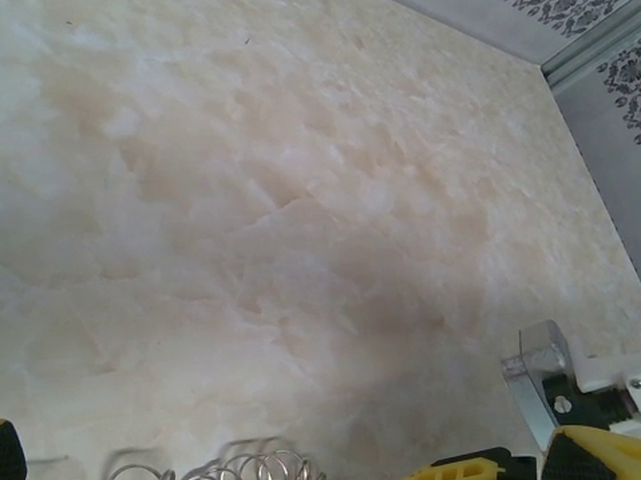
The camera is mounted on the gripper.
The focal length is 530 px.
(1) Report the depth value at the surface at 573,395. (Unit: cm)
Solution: 18.3
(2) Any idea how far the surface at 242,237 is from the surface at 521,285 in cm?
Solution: 27.5
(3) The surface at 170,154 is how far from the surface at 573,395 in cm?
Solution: 22.7
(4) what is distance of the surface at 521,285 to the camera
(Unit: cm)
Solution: 46.5
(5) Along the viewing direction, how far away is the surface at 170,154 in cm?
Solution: 29.4
